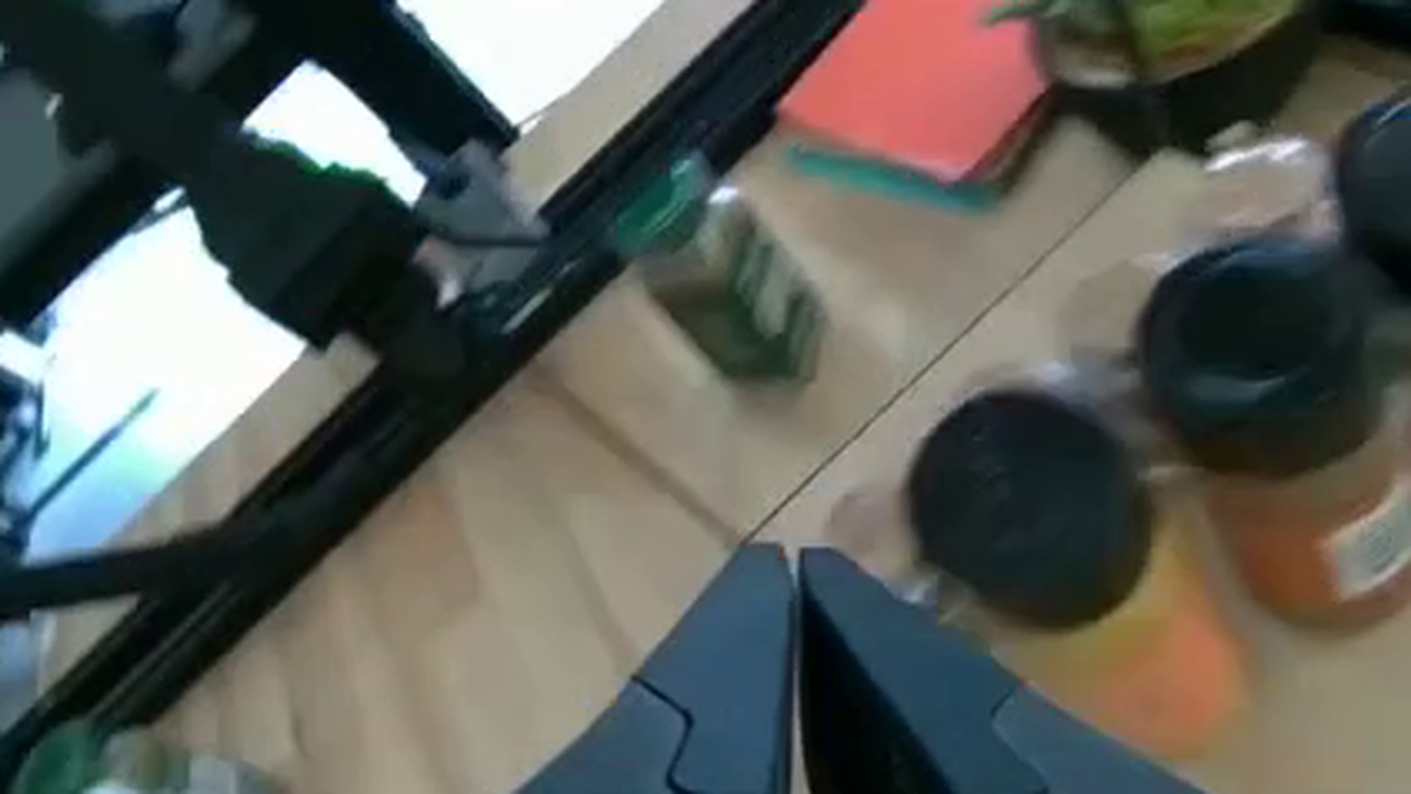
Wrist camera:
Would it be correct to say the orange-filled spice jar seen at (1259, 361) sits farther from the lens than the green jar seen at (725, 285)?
no
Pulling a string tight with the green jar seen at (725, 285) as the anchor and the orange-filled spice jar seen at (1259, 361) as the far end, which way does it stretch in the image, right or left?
right
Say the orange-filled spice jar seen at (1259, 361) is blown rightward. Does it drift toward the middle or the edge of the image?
the edge
